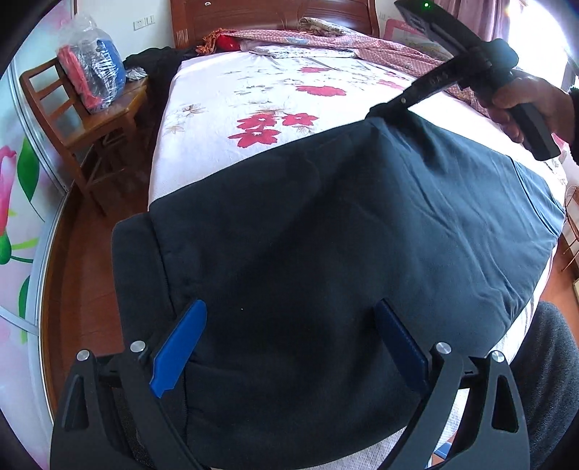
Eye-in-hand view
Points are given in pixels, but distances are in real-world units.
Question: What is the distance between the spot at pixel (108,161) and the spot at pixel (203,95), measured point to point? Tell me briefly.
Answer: Close to 0.935 meters.

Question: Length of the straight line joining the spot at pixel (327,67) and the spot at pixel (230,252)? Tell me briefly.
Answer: It comes to 0.736 meters.

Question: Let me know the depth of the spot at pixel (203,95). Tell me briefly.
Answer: It's roughly 0.362 meters from the lens.

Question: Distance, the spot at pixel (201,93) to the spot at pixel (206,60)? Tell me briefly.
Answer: They're about 0.596 meters apart.

